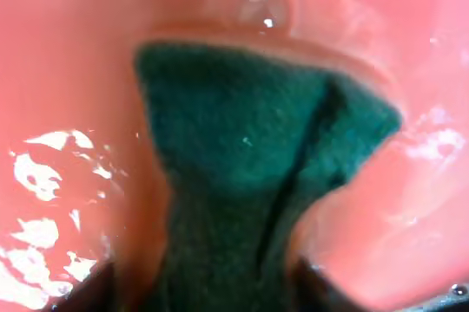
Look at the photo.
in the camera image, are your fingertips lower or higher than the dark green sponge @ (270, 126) Lower
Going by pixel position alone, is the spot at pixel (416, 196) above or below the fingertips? Above
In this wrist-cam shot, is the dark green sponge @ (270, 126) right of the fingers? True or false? True
